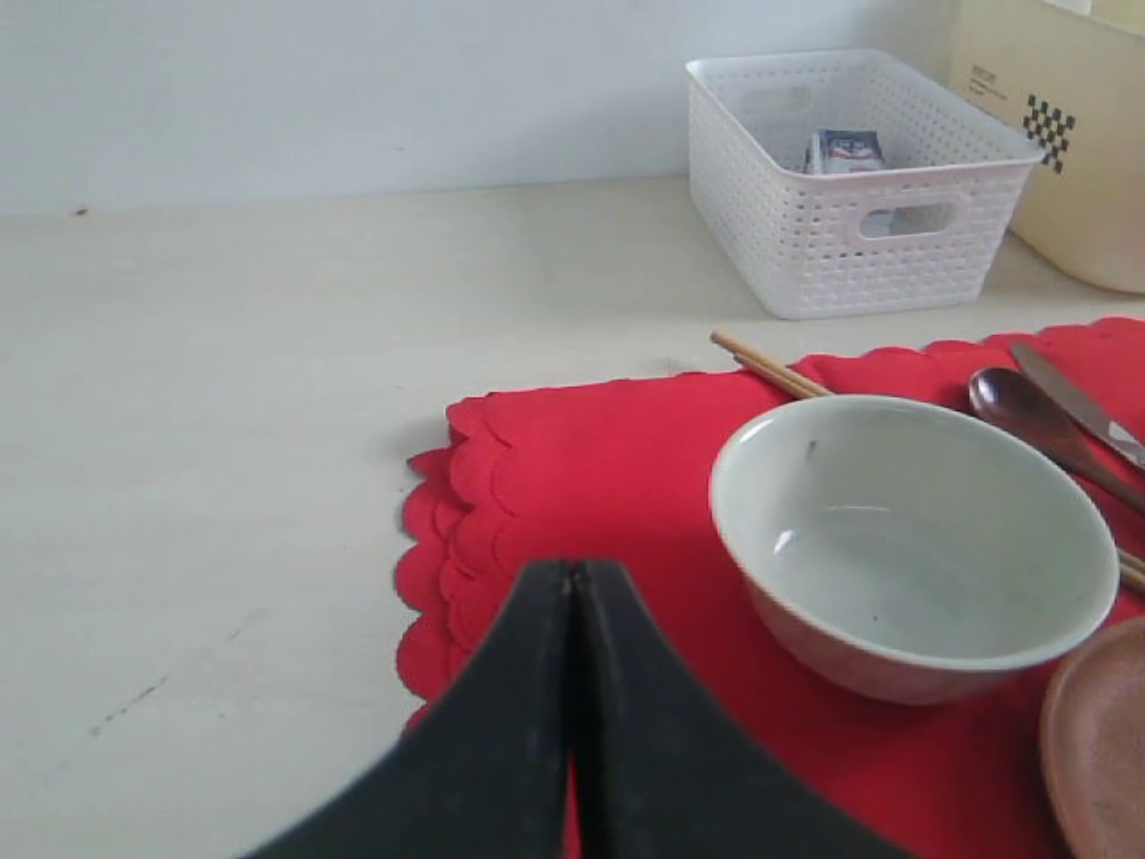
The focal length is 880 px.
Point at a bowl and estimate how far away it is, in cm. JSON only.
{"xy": [913, 539], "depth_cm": 35.1}
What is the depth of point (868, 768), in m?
0.28
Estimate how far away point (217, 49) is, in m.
0.59
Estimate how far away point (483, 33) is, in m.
0.60
